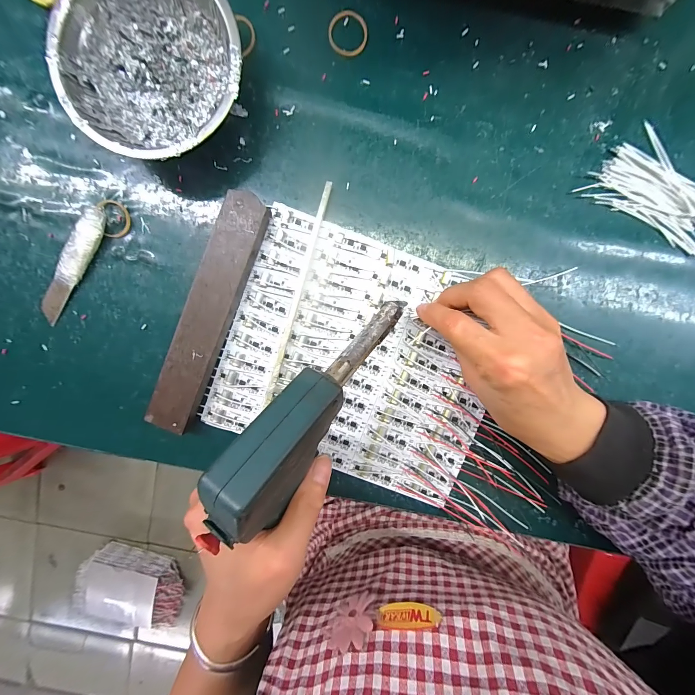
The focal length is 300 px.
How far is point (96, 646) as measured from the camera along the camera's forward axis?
1.329 m

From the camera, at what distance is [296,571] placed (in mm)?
173

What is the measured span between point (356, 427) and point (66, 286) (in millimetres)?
272

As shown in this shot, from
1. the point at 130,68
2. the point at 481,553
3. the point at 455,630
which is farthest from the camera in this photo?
the point at 481,553

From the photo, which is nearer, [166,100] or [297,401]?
[297,401]

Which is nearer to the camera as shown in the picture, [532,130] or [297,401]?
[297,401]

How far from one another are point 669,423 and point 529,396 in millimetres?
108

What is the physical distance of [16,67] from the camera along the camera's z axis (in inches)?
9.21

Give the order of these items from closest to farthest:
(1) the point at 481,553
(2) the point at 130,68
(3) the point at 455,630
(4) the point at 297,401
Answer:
(4) the point at 297,401, (3) the point at 455,630, (2) the point at 130,68, (1) the point at 481,553

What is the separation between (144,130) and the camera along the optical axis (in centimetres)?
22.9

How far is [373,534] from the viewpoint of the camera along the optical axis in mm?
339

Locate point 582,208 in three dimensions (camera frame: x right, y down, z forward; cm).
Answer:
(19.3, -11.4, 24.7)

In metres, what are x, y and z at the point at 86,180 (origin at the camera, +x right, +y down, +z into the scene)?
(-0.209, -0.133, 0.240)

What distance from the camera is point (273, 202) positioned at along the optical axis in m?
0.244

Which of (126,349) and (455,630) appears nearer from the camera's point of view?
(455,630)

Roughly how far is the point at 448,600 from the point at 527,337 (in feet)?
0.625

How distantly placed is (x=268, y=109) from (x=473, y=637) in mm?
397

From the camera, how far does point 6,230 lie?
24.7 centimetres

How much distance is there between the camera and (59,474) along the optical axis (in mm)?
1162

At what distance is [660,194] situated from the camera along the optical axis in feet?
0.787

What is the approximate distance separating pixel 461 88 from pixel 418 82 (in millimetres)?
34

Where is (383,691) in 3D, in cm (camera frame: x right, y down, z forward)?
(2.0, 19.6, 17.1)

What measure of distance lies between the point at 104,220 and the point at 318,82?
0.203 meters
